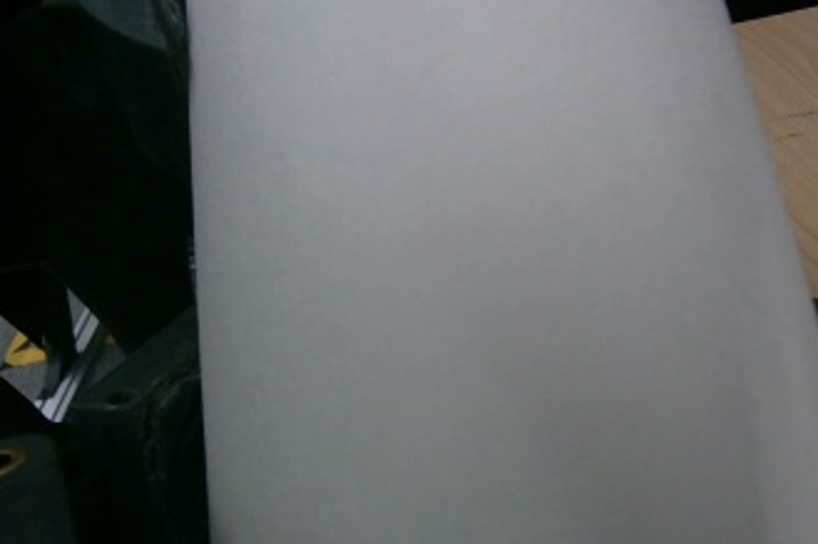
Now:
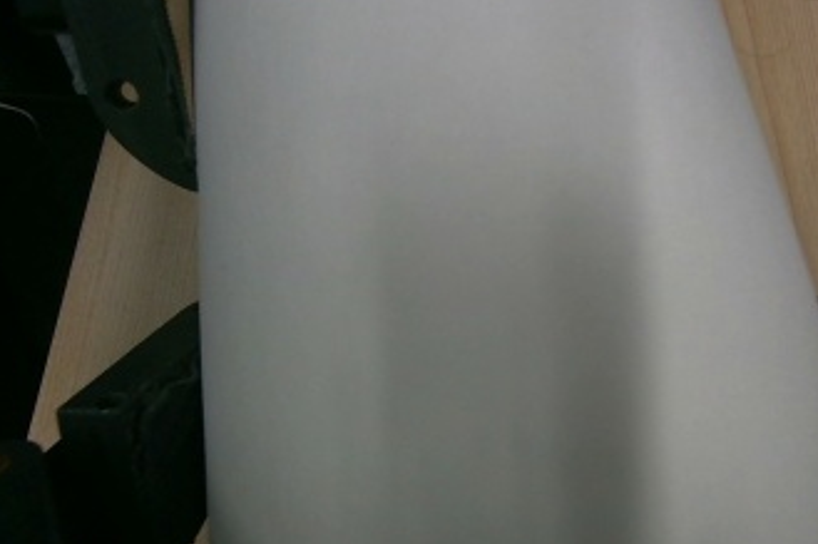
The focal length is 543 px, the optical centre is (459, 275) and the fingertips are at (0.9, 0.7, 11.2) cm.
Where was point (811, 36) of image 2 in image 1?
[799, 160]
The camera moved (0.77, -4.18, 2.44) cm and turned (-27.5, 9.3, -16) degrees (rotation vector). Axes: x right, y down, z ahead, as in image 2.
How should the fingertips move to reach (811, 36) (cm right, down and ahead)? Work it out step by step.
In image 1: (799, 160)
Lens distortion: small
With the camera's turn undone = (799, 160) rotated by (27.5, -9.3, 16) degrees = (795, -28)
Disparity in y = -28 − 36 = -64 px
Pixels from centre = -28 − 275 = -303 px
Depth = (focal length × move down − pixels from centre × move ahead) / disparity = (543 × (-4.18) − (-303) × 2.44) / (-64) = (-2269.74 − (-739.32)) / (-64) = -1530.42 / (-64) = 23.9 cm
Right of the camera ≈ 15.7 cm
Down from the camera ≈ -10.7 cm
From the fingertips = (right, down, depth) − fingertips = (15.7, -10.7, 23.9) − (0.9, 0.7, 11.2) = (14.8, -11.4, 12.7) cm
Between the fingers? no
